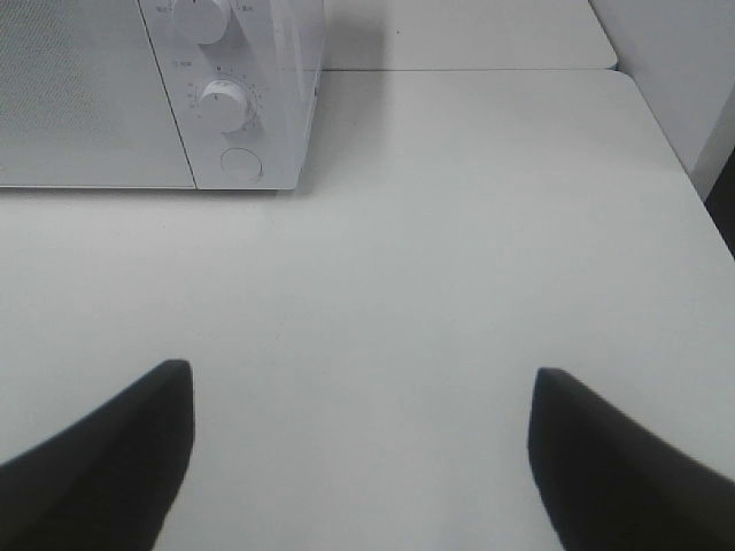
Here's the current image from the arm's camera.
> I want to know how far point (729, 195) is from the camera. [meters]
0.526 m
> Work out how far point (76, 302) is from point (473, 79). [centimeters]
46.9 cm
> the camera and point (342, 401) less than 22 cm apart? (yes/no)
no
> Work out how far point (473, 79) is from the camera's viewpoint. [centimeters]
65.9 cm
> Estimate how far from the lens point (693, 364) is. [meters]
0.393 m
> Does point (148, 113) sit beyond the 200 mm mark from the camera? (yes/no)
yes
